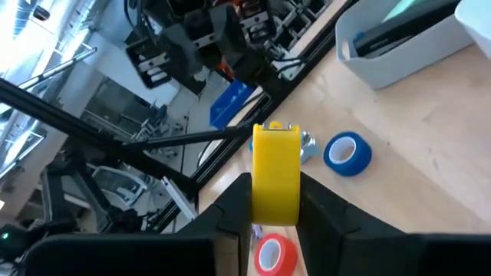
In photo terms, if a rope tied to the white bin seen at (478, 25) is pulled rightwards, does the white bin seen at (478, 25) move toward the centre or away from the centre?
away from the centre

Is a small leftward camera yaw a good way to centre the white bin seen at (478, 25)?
no

